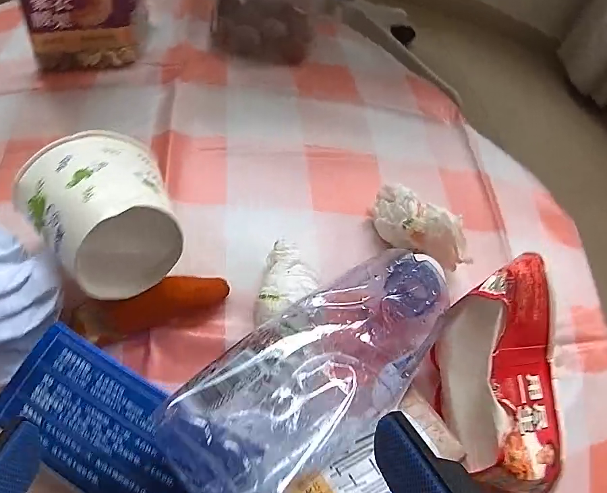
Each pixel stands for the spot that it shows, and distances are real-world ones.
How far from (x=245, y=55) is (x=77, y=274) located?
26.3 cm

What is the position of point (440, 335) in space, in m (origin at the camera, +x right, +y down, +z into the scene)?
(0.073, 0.043, 0.206)

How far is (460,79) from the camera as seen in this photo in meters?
0.939

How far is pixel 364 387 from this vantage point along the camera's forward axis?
0.561ft

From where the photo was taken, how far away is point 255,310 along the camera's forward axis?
0.215 m

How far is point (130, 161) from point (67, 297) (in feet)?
0.264

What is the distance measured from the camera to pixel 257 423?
14.3cm

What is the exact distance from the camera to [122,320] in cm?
19.8

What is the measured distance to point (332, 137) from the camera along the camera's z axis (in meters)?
0.311

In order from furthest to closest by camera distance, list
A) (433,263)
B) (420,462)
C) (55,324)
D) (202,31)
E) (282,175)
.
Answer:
(202,31) → (282,175) → (433,263) → (55,324) → (420,462)

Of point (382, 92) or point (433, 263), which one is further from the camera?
point (382, 92)

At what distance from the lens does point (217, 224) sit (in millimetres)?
250

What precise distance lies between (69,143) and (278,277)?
0.428 ft

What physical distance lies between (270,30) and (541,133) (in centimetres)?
89.7

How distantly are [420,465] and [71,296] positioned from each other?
0.623 feet

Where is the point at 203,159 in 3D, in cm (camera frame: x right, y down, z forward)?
(-6.6, -6.0, 27.3)

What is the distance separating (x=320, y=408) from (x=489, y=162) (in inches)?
11.35

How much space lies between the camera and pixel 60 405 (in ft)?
0.460

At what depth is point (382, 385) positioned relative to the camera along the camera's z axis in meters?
0.176

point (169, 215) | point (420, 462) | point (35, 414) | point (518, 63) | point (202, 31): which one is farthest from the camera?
point (518, 63)

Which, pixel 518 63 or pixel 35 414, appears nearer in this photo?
pixel 35 414

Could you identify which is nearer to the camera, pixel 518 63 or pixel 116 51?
pixel 116 51

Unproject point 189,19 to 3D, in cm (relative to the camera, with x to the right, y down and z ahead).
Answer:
(-9.9, -23.1, 36.0)
